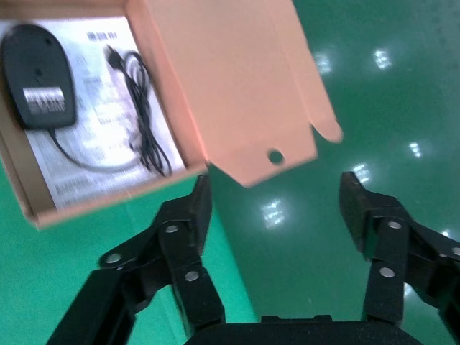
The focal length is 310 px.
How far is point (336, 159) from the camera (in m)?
0.602
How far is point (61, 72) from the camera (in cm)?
34.0
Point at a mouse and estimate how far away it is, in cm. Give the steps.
Location: (34, 61)
Edge pixels: (26, 24), (47, 129)
Apparent size = √((47 − 26)² + (129 − 24)²) = 107 px
Real size ≈ 11.6 cm
Depth = focal length × real size / apparent size = 310 × 11.6 / 107 = 33.6 cm
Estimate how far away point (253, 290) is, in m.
0.435
